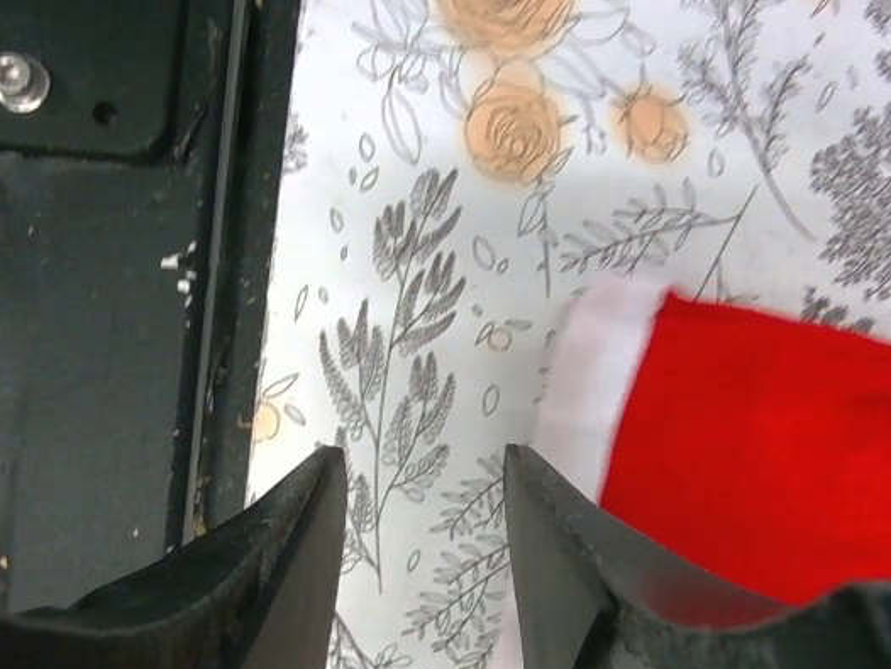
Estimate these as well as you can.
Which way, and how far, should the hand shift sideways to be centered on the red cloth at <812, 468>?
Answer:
right: 0.104 m
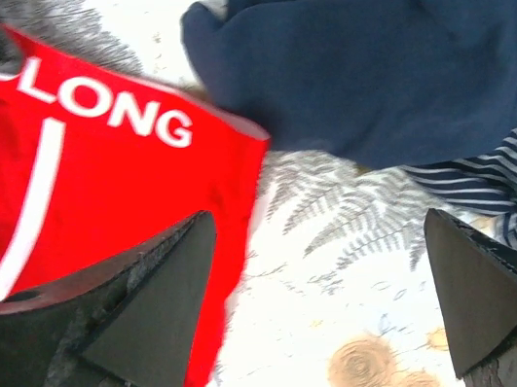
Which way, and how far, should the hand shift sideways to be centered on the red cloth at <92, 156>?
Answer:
left: 0.121 m
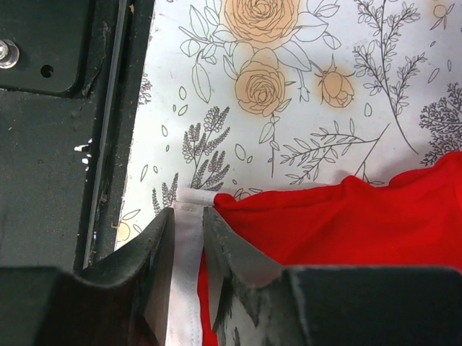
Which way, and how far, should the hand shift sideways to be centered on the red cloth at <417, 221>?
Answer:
right: 0.114 m
